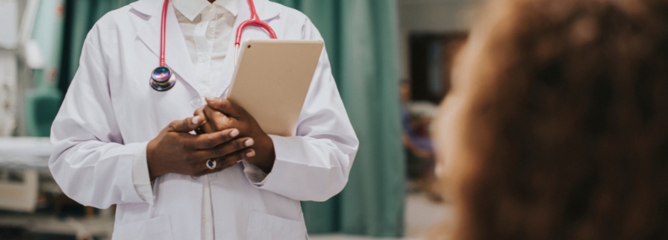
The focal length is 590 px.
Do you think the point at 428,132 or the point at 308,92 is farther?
the point at 428,132

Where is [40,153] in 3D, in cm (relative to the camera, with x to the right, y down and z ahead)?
(-150, 17, 301)

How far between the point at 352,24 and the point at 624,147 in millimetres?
3334

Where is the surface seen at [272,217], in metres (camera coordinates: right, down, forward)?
(-0.11, 0.17, 1.05)

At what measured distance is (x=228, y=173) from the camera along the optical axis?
3.43ft

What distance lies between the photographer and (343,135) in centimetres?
108

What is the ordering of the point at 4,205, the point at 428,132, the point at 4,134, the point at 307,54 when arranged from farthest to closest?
the point at 428,132 → the point at 4,134 → the point at 4,205 → the point at 307,54

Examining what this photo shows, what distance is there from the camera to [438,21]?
8734mm

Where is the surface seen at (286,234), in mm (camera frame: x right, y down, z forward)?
(-85, 207, 1069)

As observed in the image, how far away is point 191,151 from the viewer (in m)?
0.94

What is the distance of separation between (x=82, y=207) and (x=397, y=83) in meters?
2.23

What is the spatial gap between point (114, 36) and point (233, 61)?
0.23 meters

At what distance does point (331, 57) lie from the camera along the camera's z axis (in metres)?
3.80

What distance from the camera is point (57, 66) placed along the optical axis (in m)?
4.16

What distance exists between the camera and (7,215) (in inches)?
145

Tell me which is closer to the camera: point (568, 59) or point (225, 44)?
point (568, 59)

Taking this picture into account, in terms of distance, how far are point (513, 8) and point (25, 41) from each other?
4384 mm

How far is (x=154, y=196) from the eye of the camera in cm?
101

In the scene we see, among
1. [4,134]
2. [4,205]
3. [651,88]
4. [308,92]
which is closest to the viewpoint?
[651,88]

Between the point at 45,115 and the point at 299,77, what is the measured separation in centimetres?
349

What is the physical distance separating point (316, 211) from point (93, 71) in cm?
285

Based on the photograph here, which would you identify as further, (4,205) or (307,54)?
(4,205)

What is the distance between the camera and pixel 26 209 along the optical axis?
3.21 meters
